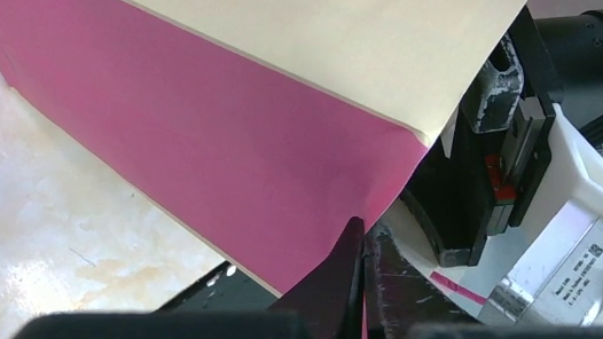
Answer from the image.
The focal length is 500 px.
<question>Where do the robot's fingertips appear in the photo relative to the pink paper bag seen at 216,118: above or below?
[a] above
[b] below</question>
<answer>[b] below</answer>
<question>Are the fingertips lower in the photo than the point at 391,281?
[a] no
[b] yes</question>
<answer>[a] no</answer>
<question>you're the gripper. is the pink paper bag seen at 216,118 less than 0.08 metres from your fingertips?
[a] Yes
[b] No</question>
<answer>[a] Yes</answer>
